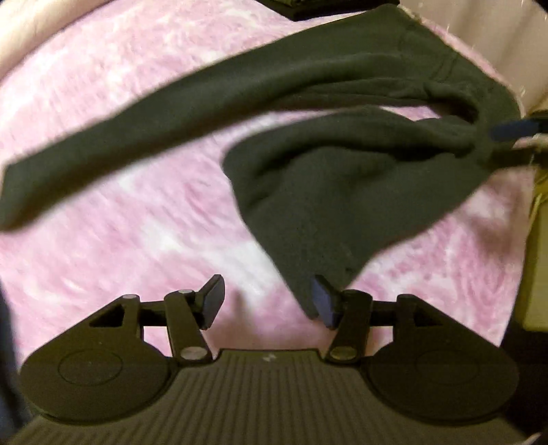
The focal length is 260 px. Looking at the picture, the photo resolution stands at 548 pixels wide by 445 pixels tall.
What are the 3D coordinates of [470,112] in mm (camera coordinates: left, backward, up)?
(-300, -273, 161)

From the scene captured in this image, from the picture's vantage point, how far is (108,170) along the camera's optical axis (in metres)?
0.23

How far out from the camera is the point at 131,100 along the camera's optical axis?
26.4 cm

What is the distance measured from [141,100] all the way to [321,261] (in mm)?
266

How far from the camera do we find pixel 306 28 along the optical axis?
0.34 m

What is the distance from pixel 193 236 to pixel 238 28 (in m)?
0.35

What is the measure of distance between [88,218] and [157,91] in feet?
0.55

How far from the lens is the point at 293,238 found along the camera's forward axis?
0.605 ft

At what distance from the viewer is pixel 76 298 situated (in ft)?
0.59

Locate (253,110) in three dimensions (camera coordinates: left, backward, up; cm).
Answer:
(2.0, -26.6, 12.1)

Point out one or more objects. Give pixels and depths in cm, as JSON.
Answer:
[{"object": "pink bed cover", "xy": [106, 85], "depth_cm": 27.3}]

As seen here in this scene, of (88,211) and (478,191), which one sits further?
(478,191)

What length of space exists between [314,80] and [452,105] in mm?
222

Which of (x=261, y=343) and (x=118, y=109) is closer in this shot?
(x=261, y=343)

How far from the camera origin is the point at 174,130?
242 millimetres

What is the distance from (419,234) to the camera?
223 millimetres

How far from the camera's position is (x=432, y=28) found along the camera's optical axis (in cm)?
39.7
